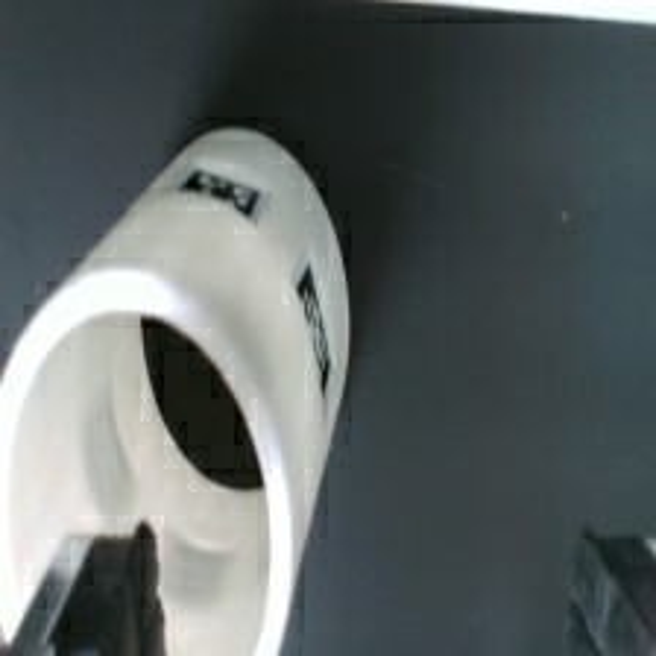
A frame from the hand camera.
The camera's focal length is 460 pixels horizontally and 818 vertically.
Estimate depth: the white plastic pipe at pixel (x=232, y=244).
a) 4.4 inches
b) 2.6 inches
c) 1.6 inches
a) 4.4 inches

